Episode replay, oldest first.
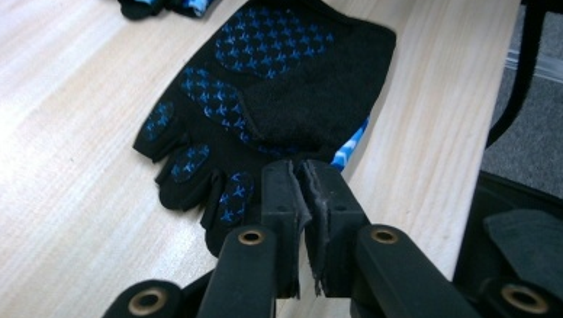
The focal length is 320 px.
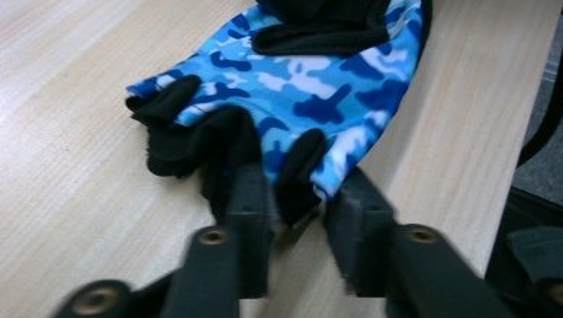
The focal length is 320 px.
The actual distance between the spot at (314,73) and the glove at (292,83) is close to 1 cm.
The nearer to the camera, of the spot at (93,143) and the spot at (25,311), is the spot at (25,311).
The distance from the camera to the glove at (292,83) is 12 cm.
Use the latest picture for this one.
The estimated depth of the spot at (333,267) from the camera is 10 cm.
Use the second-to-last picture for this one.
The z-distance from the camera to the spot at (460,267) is 19 cm.
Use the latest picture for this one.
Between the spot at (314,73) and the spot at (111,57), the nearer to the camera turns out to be the spot at (314,73).
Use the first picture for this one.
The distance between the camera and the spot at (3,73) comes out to 15 cm.
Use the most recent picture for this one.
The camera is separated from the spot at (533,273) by 17 cm.
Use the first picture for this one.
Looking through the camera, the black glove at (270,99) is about 13 cm away.
